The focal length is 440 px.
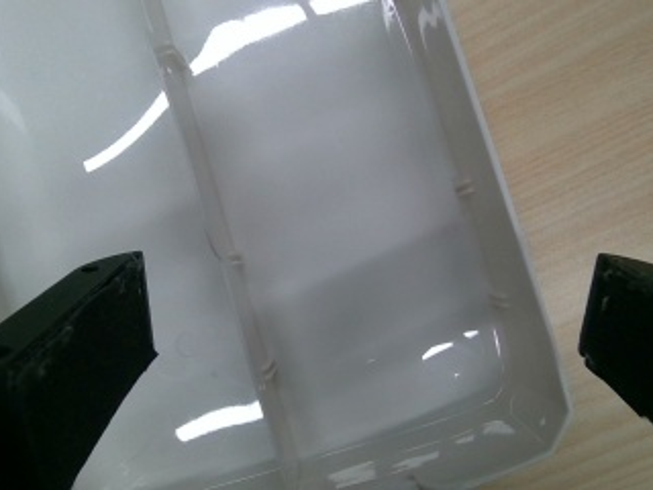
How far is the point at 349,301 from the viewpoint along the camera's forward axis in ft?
0.503

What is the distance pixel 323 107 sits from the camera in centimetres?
15.5

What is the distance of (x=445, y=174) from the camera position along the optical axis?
15.3cm

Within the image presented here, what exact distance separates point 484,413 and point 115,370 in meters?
0.122

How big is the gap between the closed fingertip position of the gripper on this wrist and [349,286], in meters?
0.041

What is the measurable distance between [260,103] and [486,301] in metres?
0.104

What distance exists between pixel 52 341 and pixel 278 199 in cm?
9.9

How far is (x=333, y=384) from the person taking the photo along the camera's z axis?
153mm

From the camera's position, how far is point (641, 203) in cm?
15.1

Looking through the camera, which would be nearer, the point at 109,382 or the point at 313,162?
the point at 109,382

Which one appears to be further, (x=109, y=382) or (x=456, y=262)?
(x=456, y=262)

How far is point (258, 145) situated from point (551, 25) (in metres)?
0.110

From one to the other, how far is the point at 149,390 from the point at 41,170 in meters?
0.088

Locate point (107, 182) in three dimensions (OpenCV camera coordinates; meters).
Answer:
(-0.078, -0.022, 0.157)

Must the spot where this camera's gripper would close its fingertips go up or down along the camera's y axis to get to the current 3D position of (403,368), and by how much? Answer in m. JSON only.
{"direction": "down", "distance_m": 0.035}

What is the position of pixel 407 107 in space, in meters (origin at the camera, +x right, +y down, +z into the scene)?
(0.028, -0.048, 0.154)

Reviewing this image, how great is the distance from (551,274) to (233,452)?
0.414ft

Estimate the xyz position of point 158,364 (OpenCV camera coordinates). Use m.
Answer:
(-0.059, 0.042, 0.155)

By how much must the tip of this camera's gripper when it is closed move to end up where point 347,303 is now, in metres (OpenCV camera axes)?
(-0.002, 0.013, 0.040)

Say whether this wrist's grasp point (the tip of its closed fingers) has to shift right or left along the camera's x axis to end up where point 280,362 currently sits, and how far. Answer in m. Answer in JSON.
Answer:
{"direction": "left", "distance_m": 0.025}

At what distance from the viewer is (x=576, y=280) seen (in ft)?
0.497

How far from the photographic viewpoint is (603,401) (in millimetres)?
150

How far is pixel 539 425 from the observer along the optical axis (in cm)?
15.1

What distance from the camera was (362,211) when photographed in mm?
154
